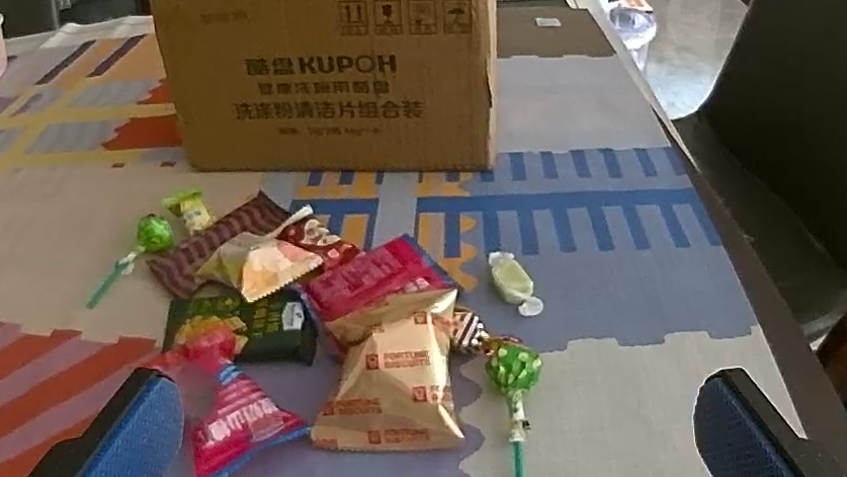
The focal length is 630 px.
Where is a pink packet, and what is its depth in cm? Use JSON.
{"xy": [234, 415], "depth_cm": 25.1}
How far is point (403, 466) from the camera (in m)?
0.25
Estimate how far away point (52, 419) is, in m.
0.27
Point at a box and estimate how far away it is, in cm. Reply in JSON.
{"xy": [330, 56], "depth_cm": 39.3}
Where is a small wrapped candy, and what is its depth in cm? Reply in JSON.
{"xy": [512, 279], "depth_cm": 33.6}
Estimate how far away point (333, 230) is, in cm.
39.7
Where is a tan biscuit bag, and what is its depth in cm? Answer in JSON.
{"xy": [396, 390], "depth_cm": 25.8}
